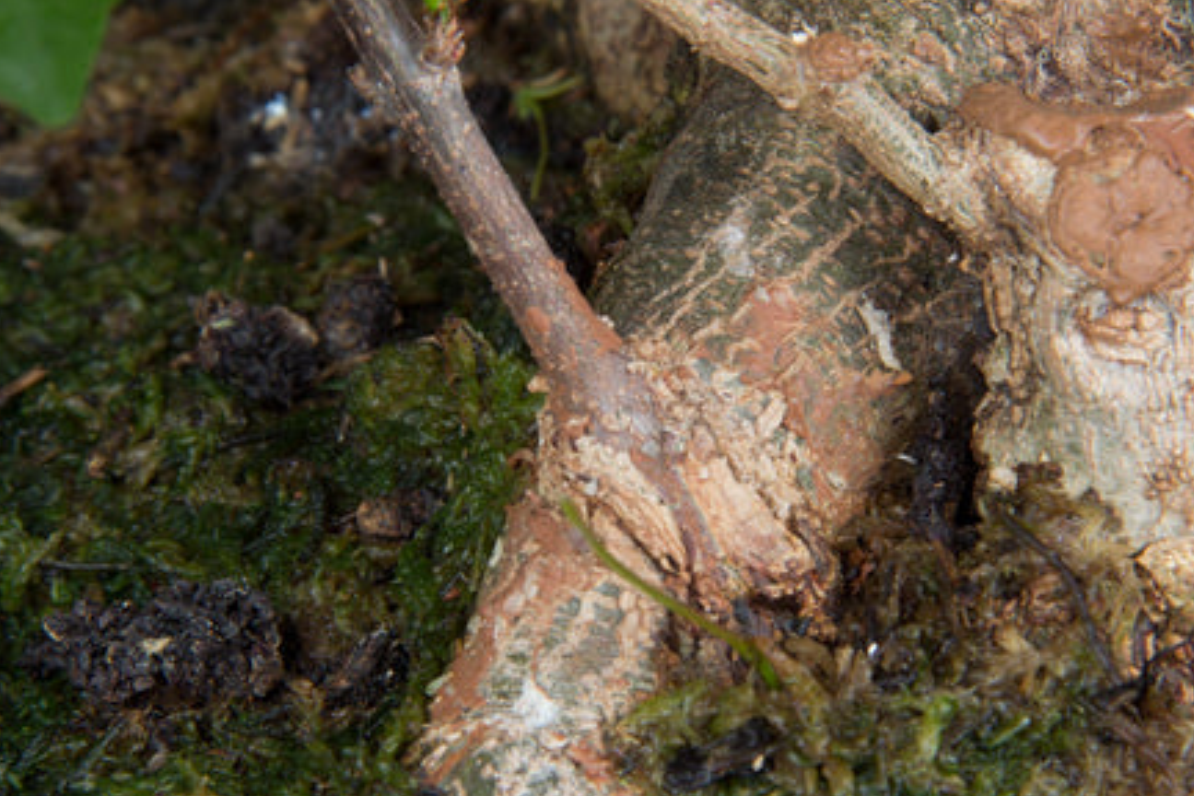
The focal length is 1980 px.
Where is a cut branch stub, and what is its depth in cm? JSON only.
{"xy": [1129, 319], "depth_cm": 9.9}
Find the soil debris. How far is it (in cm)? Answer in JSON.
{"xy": [167, 648], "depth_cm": 10.9}
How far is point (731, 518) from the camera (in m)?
0.105
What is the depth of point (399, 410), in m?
0.122
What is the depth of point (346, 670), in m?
0.109
